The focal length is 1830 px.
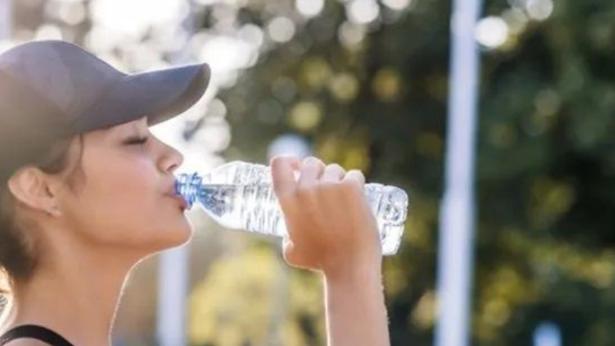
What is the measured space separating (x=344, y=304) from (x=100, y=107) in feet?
1.32

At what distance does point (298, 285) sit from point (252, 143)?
38.2 ft

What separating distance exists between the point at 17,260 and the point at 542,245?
22.2 m

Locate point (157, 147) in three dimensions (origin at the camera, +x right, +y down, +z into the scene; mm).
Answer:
(-191, -33, 2331)

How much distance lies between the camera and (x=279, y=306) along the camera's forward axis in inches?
1098

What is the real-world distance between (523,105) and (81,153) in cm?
2010

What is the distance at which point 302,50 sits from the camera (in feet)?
82.1

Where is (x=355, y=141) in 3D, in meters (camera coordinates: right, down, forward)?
(0.67, -0.44, 25.48)

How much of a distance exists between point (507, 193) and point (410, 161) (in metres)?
2.11

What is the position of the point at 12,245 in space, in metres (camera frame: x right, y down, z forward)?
(-0.38, 0.09, 2.36)

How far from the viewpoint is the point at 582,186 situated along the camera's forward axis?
2248 centimetres

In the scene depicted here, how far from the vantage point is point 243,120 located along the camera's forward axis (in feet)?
80.4

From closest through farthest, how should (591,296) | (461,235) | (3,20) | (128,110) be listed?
(128,110) < (461,235) < (3,20) < (591,296)

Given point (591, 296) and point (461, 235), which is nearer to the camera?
point (461, 235)

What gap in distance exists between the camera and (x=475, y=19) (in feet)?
64.2

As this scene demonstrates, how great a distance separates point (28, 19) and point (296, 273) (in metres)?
6.60

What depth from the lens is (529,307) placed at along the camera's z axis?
4230 cm

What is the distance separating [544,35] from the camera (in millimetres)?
22458

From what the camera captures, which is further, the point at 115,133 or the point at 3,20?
the point at 3,20

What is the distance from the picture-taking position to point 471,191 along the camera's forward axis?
818 inches

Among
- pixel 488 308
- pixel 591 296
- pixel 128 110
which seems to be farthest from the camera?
pixel 591 296

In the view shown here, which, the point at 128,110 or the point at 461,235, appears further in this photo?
the point at 461,235

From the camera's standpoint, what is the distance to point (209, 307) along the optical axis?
5207 cm
